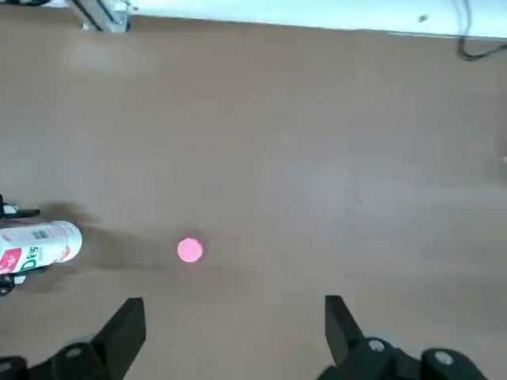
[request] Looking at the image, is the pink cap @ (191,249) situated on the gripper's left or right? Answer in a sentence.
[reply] To reach the pink cap @ (191,249), the hand has to go left.
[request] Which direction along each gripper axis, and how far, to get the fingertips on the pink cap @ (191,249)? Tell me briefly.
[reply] It's 9.7 cm left, 8.1 cm down and 34.0 cm forward.
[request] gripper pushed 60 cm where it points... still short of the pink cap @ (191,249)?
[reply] No.
